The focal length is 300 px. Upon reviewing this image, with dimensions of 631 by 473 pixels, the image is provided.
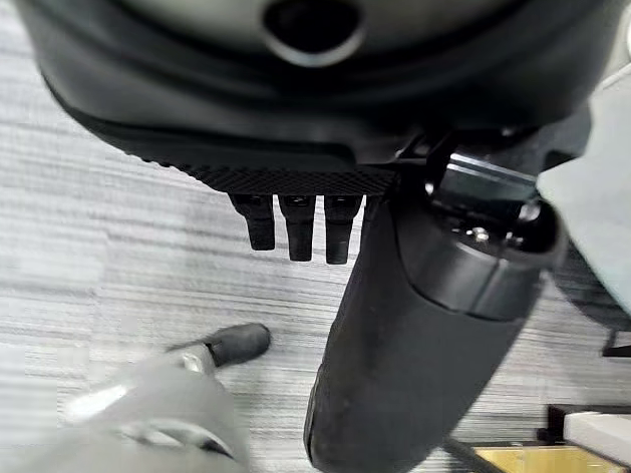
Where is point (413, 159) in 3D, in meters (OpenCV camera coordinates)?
(0.021, -0.016, 0.065)

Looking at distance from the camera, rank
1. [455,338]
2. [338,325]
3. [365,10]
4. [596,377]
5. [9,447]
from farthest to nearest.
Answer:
1. [596,377]
2. [9,447]
3. [338,325]
4. [455,338]
5. [365,10]

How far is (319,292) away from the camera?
0.588 metres

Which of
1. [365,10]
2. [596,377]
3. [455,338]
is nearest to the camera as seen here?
[365,10]

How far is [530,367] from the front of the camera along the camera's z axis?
66.2 cm

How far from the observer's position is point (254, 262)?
572 mm

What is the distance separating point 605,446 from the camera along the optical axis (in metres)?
0.498

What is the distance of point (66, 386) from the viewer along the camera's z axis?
0.522m

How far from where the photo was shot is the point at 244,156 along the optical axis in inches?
2.71

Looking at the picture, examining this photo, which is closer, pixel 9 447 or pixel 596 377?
pixel 9 447

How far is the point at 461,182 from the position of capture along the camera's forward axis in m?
0.060

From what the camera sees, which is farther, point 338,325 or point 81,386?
point 81,386

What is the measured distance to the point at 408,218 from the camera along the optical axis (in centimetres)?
6.4

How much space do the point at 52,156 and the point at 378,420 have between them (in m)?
0.667

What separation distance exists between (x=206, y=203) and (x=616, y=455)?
83.2cm

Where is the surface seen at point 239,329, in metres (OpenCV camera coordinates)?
(-0.135, 0.165, 0.539)

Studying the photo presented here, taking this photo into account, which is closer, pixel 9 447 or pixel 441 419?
pixel 441 419

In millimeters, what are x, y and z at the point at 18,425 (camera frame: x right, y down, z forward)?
(-495, 315, 506)

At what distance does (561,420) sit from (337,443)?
0.805 m

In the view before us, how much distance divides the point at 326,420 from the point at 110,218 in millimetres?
579

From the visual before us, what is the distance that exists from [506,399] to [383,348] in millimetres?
781

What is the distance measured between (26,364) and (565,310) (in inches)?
42.37

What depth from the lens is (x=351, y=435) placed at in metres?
0.089
